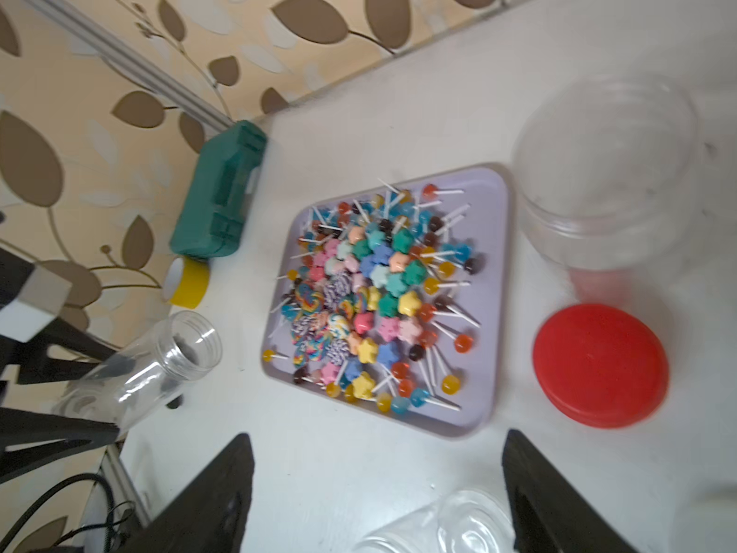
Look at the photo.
range to the red lid seen at (600, 358) from gripper tips - 15.1 cm
gripper advance needed to reach the lilac tray seen at (481, 228) - 19.6 cm
L/R offset from the gripper to the lilac tray seen at (481, 228) - right 9.4 cm
